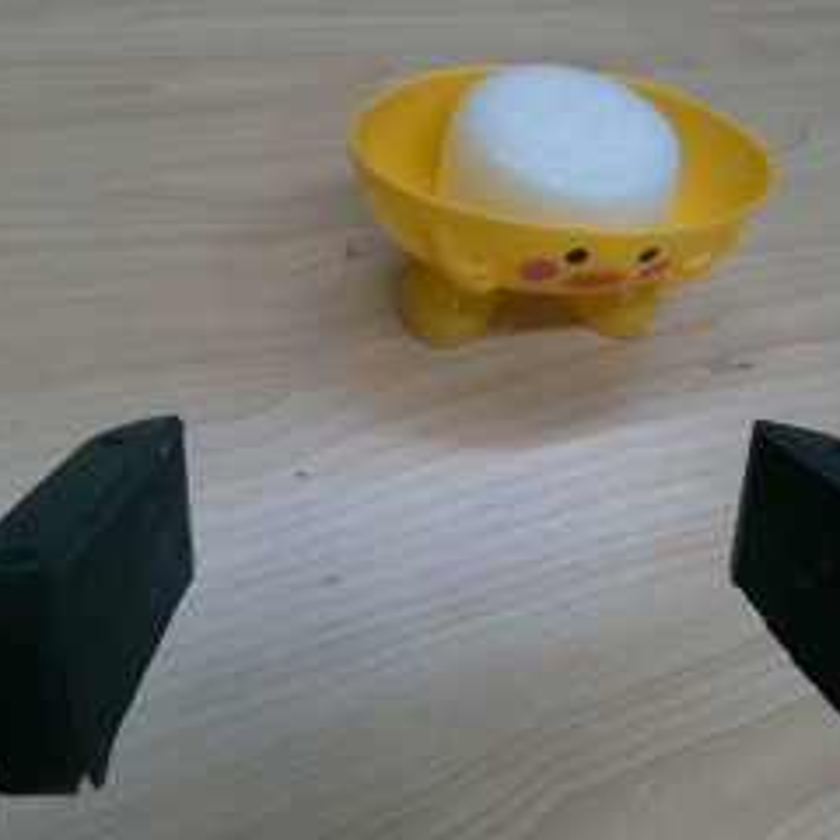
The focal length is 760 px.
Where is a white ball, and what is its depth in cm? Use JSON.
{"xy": [561, 155], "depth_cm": 19.8}
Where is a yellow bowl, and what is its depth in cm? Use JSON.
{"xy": [474, 250], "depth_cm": 19.8}
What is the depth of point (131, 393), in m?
0.21
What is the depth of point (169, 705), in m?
0.17
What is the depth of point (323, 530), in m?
0.20
